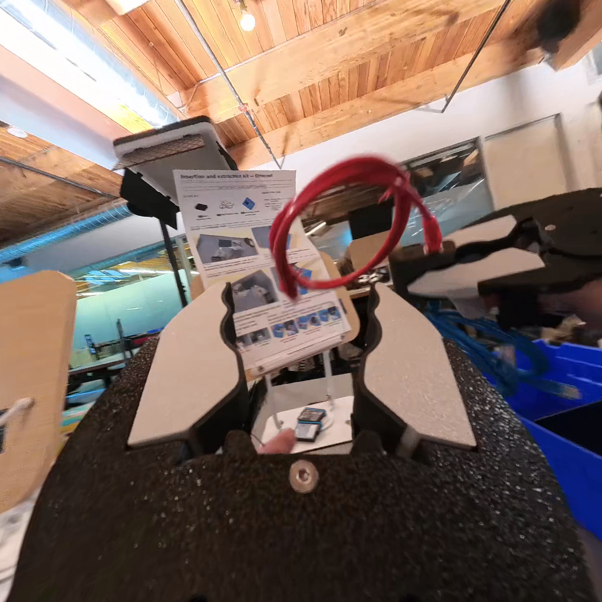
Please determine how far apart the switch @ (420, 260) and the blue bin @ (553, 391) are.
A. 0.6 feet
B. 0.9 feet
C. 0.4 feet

A.

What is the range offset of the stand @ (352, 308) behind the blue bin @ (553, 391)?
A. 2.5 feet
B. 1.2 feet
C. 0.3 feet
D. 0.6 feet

B.

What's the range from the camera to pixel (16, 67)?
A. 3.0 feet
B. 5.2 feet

B.

